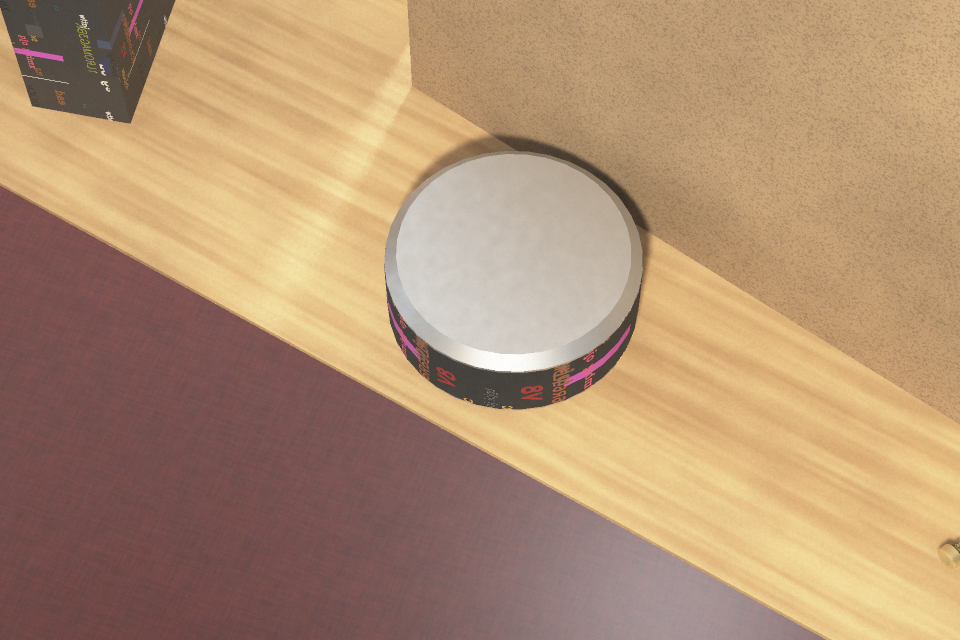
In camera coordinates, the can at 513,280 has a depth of 0.686 metres.
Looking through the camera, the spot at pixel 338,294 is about 0.725 metres away.
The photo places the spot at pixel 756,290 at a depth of 0.719 metres.
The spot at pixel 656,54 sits 0.653 metres from the camera.
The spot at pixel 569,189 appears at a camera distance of 0.704 metres.
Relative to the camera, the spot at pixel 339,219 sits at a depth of 0.740 metres.
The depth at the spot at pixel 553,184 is 0.705 metres.
